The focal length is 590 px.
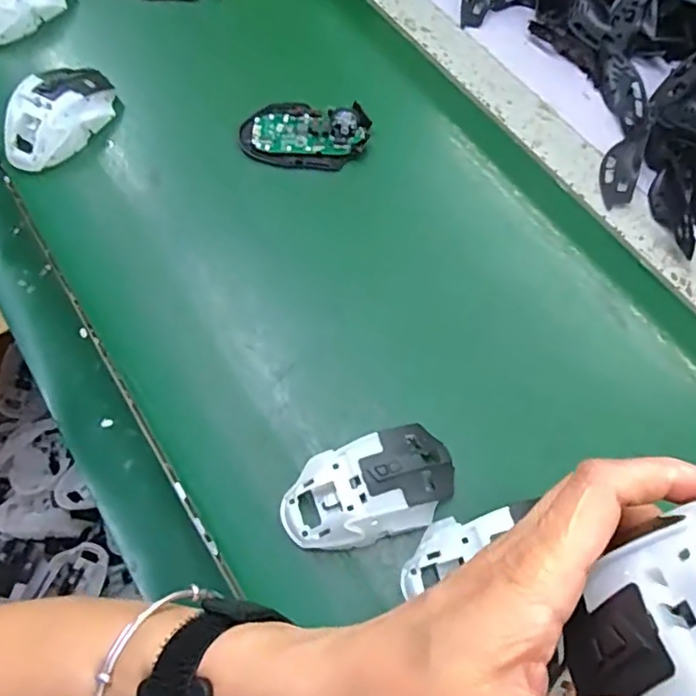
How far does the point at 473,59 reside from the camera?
1.955 ft

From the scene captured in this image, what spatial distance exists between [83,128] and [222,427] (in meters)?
0.316

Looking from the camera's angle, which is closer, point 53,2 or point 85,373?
point 85,373

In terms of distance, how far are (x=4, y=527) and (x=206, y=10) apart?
651 millimetres

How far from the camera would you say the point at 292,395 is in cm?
44.2

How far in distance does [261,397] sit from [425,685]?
29.4cm

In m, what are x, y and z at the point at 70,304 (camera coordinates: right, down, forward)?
(-0.220, -0.035, 0.479)

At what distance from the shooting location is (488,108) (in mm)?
564

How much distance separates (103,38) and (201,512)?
0.507 meters

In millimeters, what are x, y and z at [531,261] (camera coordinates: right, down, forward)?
(149, -70, 477)

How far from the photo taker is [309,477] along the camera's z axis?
1.293 ft

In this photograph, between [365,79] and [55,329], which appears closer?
[55,329]

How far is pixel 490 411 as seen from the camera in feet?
1.444

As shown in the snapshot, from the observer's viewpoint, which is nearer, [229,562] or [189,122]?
[229,562]

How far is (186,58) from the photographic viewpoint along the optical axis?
612 mm

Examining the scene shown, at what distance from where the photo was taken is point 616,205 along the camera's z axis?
1.682 ft

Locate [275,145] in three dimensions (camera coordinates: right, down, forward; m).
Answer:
(-0.065, -0.182, 0.539)

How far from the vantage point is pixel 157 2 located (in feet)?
2.096

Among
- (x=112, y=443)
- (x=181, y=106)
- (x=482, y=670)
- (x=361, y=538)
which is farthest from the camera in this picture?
(x=181, y=106)

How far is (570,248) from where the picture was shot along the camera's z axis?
0.485m

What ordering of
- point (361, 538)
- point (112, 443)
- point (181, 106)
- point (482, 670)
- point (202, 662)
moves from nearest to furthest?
1. point (482, 670)
2. point (202, 662)
3. point (361, 538)
4. point (112, 443)
5. point (181, 106)

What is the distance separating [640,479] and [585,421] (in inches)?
10.50

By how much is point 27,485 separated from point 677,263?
29.62 inches
